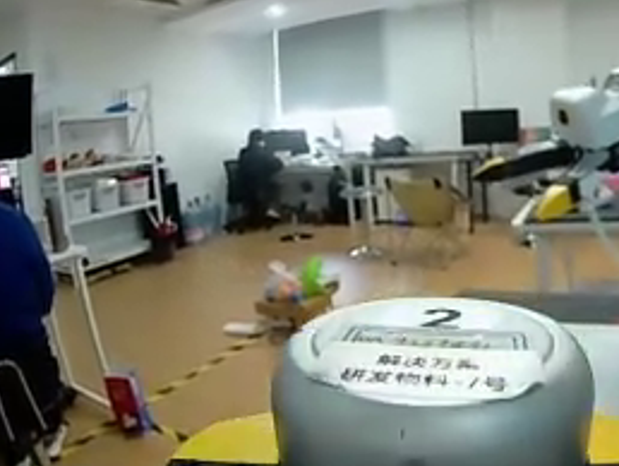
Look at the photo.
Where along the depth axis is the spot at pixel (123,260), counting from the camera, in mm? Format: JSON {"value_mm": 4856}
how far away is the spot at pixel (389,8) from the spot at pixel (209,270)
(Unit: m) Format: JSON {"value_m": 3.312}
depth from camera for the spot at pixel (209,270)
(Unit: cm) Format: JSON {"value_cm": 436.6}
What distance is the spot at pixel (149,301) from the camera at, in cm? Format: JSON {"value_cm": 365.8}
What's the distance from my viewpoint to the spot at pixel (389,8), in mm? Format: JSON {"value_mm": 5113}
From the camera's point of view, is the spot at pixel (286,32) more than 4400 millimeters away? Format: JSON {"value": true}
